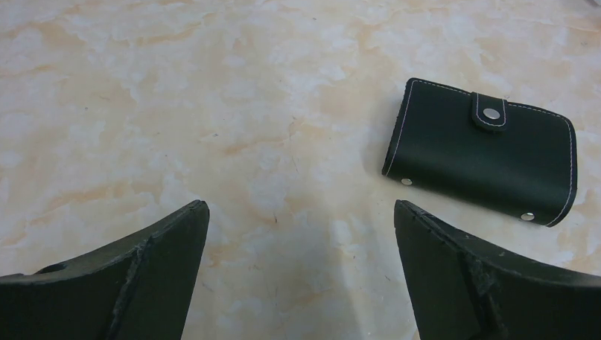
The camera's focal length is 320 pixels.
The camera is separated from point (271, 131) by 9.1 in.
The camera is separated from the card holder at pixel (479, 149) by 7.5 in.
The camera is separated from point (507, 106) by 8.0 in.
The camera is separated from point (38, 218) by 7.9 in.
